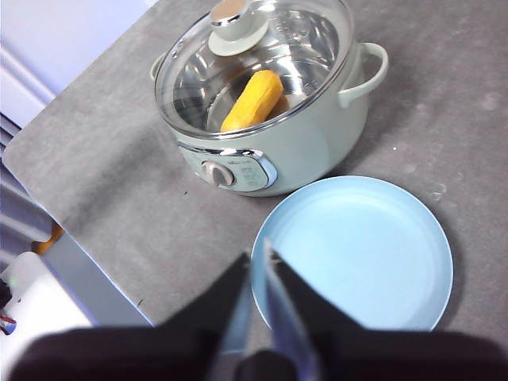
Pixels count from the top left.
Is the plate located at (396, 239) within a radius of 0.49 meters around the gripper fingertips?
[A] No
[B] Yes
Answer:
B
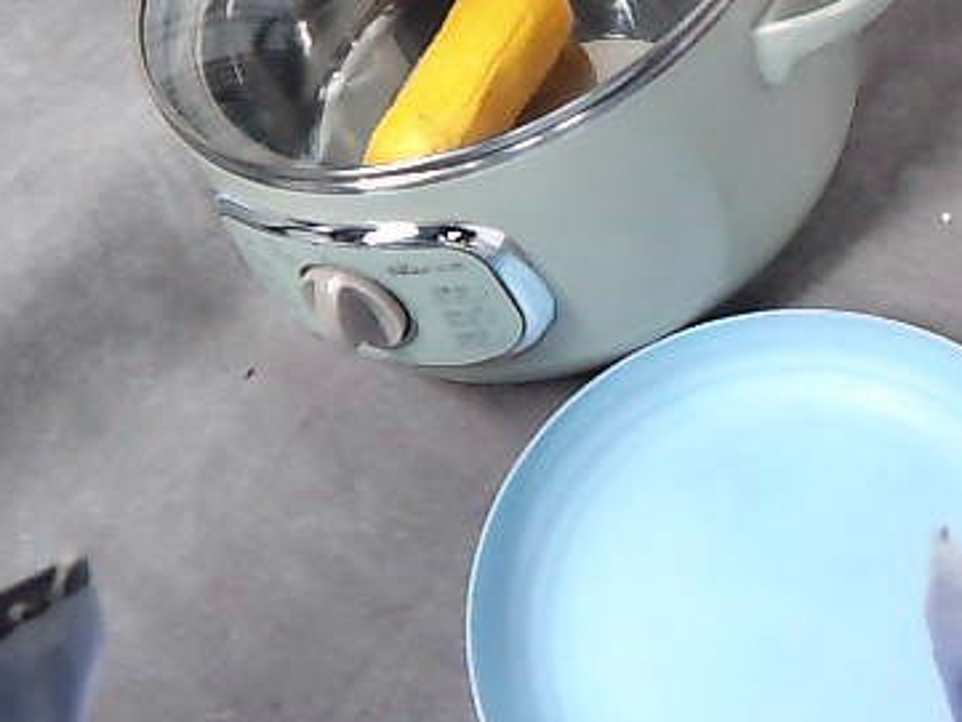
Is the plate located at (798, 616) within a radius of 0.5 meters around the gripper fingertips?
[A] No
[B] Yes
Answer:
B
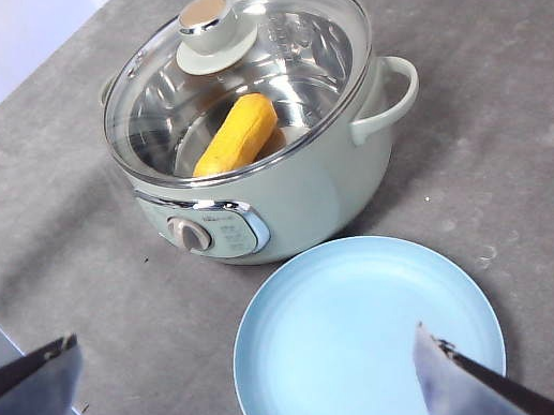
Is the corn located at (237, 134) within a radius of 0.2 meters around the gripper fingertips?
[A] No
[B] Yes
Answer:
A
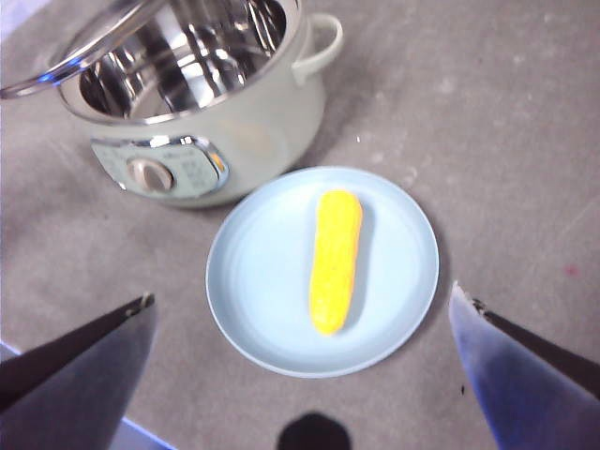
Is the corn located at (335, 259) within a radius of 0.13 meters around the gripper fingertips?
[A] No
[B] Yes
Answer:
A
